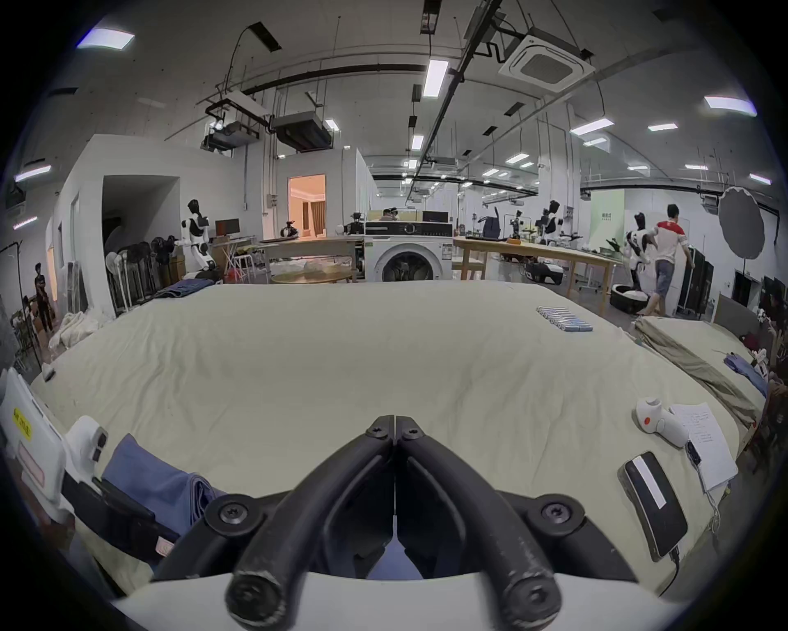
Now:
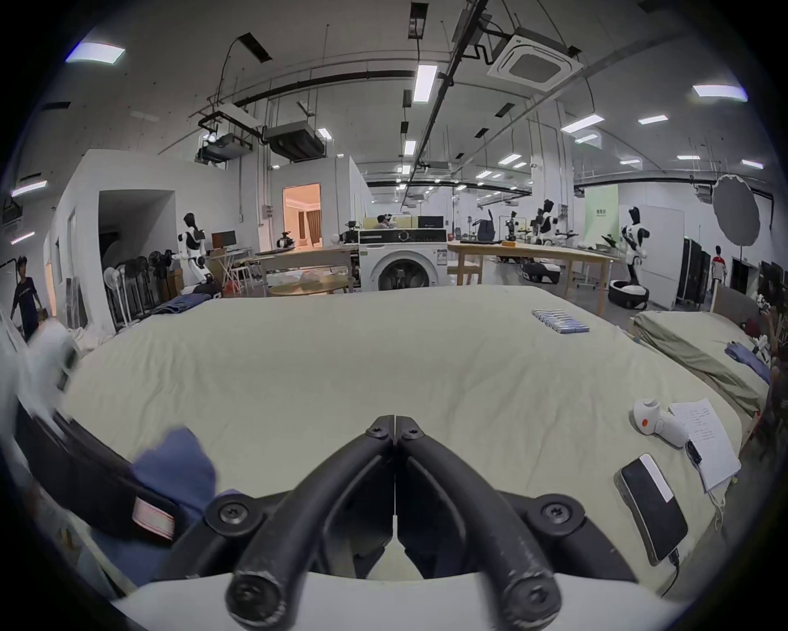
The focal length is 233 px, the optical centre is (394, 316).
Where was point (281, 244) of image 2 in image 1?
[285, 233]
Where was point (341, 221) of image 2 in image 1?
[346, 213]
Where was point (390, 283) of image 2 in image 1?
[394, 275]
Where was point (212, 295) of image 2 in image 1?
[215, 281]
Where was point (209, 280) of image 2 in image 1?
[212, 267]
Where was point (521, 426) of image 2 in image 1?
[527, 418]
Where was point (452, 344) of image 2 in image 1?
[457, 336]
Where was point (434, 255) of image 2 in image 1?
[439, 249]
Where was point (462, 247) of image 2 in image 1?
[468, 243]
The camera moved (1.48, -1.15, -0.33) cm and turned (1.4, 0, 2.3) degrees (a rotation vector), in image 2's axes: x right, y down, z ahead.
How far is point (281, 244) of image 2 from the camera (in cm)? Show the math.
In image 1: (285, 233)
Lens distortion: too large to triangulate
Estimated depth ≈ 327.7 cm
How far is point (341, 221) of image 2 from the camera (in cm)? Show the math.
In image 1: (346, 213)
Lens distortion: small
Without the rotation = (346, 213) rotated by (-1.4, 0, -2.3) degrees = (343, 222)
Disparity in x = 343 − 341 = 2 px, too small to triangulate
Estimated depth ≈ 571.6 cm
